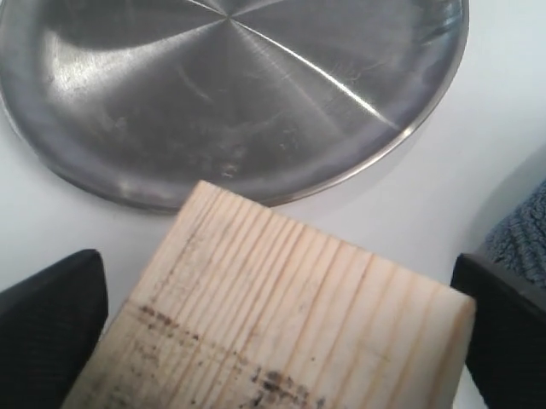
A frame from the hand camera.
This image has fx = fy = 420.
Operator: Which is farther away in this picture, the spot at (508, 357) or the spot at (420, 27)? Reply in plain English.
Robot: The spot at (420, 27) is deeper.
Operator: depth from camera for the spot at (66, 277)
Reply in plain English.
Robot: It's 10.1 cm away.
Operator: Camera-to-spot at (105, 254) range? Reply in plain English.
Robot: I'd estimate 20.3 cm.
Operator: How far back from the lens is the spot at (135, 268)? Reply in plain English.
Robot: Roughly 19.9 cm from the viewpoint.
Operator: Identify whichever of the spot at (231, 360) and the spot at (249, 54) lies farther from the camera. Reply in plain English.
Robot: Looks like the spot at (249, 54).
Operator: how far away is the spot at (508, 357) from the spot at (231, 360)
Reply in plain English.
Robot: 6.1 cm
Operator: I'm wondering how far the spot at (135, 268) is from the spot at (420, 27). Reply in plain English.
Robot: That's roughly 19.6 cm.
